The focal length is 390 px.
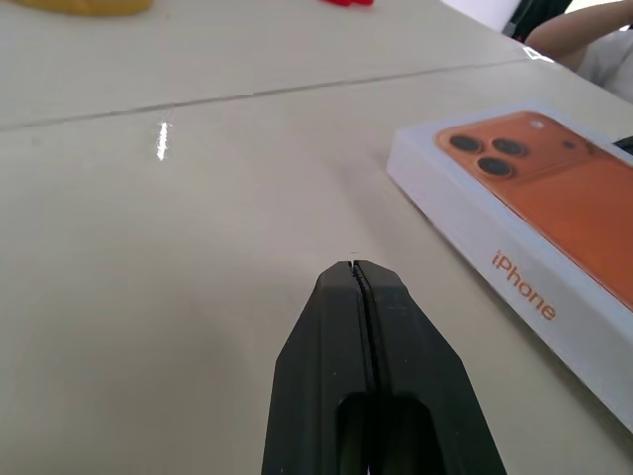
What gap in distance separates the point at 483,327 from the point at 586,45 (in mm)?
981

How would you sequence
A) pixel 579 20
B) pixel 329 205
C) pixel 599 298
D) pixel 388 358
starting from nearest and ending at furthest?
pixel 388 358
pixel 599 298
pixel 329 205
pixel 579 20

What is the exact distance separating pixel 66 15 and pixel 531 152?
0.274m

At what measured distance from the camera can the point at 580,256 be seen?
140 millimetres

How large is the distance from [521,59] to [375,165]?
430 millimetres

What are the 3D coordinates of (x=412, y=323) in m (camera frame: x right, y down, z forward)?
(0.017, 0.015, 0.069)

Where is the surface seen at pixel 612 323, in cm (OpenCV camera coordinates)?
(9.4, 2.7, 12.2)

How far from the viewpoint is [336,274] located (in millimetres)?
85

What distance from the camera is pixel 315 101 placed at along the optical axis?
0.773ft

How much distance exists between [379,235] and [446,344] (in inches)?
3.80

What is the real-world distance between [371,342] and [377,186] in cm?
13.1

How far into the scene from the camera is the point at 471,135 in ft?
0.626

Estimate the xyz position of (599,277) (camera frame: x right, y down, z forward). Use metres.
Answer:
(0.098, 0.013, 0.134)

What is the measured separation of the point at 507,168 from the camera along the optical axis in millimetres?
175

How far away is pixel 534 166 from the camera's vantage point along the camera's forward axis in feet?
0.585

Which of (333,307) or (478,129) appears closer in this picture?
(333,307)

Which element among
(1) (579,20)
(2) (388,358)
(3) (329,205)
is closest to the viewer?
(2) (388,358)

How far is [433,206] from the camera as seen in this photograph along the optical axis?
0.578 ft

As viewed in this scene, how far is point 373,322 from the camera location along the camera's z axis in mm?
68

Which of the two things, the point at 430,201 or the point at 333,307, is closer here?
the point at 333,307

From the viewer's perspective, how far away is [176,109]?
19.1 cm

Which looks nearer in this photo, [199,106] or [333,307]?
[333,307]

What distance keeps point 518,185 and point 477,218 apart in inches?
1.08
